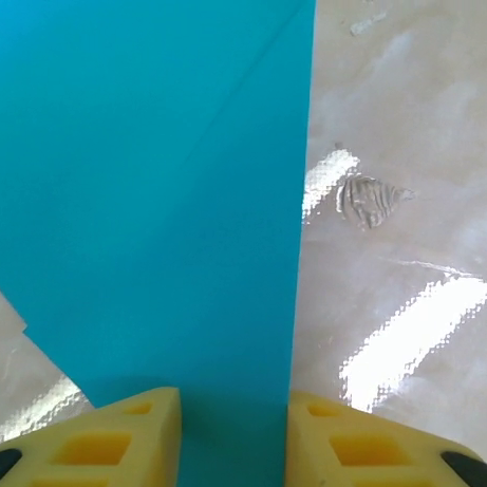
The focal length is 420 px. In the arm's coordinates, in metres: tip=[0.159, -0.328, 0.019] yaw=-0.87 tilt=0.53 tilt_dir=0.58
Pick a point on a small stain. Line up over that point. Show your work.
Small stain: pixel (371, 199)
Where the gripper would land: (228, 401)
Gap right in the picture ≈ 0.036 m
Gap up in the picture ≈ 0.051 m
Picture right, in the arm's axes = (cos(yaw), sin(yaw)) = (cos(-0.87), sin(-0.87)) = (0.645, -0.764)
Picture up, in the arm's axes = (-sin(yaw), cos(yaw)) = (0.764, 0.645)
Move = gap right · picture right + gap up · picture up = 0.036 · (0.645, -0.764) + 0.051 · (0.764, 0.645) = (0.062, 0.005) m
New position = tip + move = (0.159, -0.328) + (0.062, 0.005) = (0.221, -0.323) m
Length of the move = √(0.062² + 0.005²) = 0.062 m
Lined up before the move (within 0.02 m)? 0.062 ≥ 0.02, so no
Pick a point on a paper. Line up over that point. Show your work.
Paper: pixel (160, 190)
Where the gripper would land: (228, 401)
Gap right in the picture ≈ -0.017 m
Gap up in the picture ≈ 0.052 m
Picture right, in the arm's axes = (cos(yaw), sin(yaw)) = (cos(-0.87), sin(-0.87)) = (0.645, -0.764)
Picture up, in the arm's axes = (-sin(yaw), cos(yaw)) = (0.764, 0.645)
Move = gap right · picture right + gap up · picture up = -0.017 · (0.645, -0.764) + 0.052 · (0.764, 0.645) = (0.029, 0.047) m
New position = tip + move = (0.159, -0.328) + (0.029, 0.047) = (0.188, -0.281) m
Length of the move = √(0.029² + 0.047²) = 0.055 m
Lined up before the move (within 0.02 m)? 0.055 ≥ 0.02, so no
